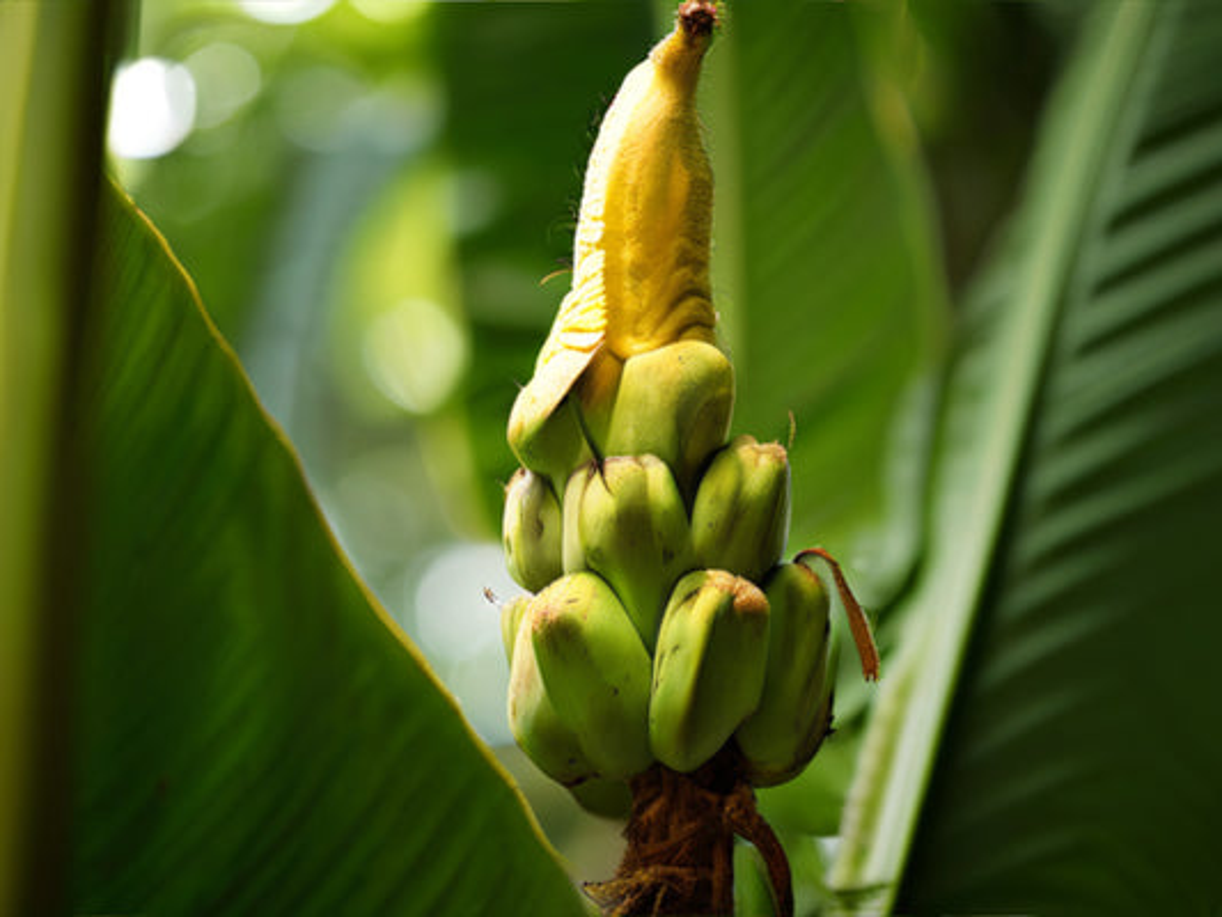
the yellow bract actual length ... 140 mm
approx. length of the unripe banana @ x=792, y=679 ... 75 mm
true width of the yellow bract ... 44 mm
